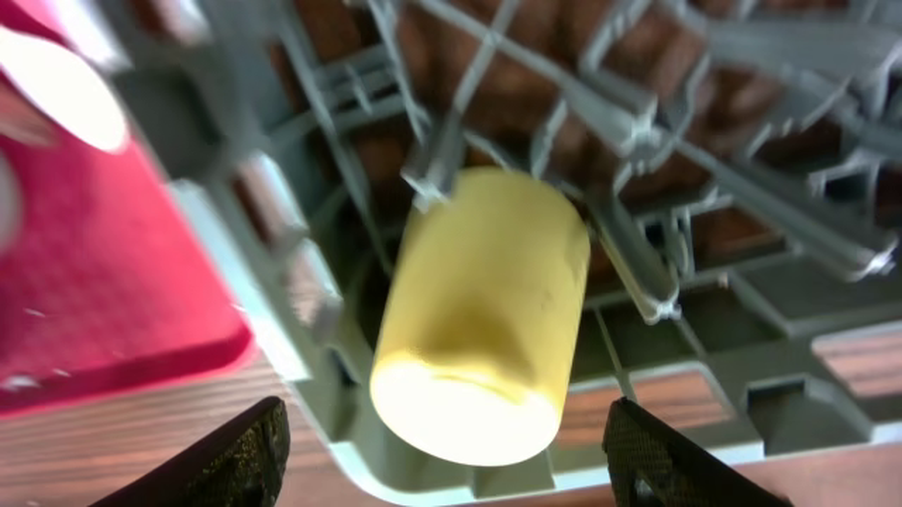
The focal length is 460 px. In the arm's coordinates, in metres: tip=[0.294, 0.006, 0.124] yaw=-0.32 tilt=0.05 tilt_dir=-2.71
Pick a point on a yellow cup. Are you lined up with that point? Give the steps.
Yellow cup: pixel (479, 317)
Going straight down, the gripper lands at: (453, 296)
Gap right in the picture ≈ 0.008 m
Gap up in the picture ≈ -0.005 m
Picture right, in the arm's axes = (cos(yaw), sin(yaw)) = (cos(-0.32), sin(-0.32)) = (0.949, -0.315)
Picture up, in the arm's axes = (-sin(yaw), cos(yaw)) = (0.315, 0.949)
Move = gap right × picture right + gap up × picture up = 0.008 × (0.949, -0.315) + (-0.005) × (0.315, 0.949) = (0.006, -0.007) m
New position = tip + move = (0.294, 0.006) + (0.006, -0.007) = (0.300, -0.001) m
Length of the move = √(0.006² + (-0.007)²) = 0.009 m
Lined up (within 0.02 m)? 0.009 < 0.02, so yes
